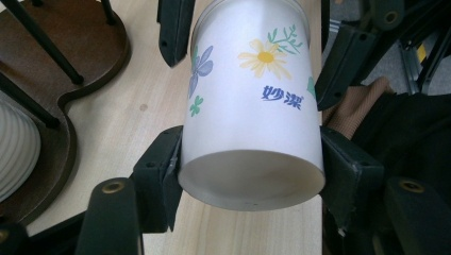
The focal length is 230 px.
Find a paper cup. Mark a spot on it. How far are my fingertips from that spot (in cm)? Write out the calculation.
Where the fingertips would meet: at (245, 142), depth ≈ 11.4 cm
Paper cup: at (251, 170), depth ≈ 6.8 cm
Forward = object depth − fingertip depth = 6.8 − 11.4 = -4.6 cm
Right of the fingertips ≈ -0.2 cm
Down from the fingertips ≈ 0.5 cm
Straight-line distance = √(forward² + right² + down²) = √((-4.6)² + (-0.2)² + 0.5²) = 4.6 cm
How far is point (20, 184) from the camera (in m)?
0.14
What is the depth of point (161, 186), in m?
0.06
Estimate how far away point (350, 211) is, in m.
0.07
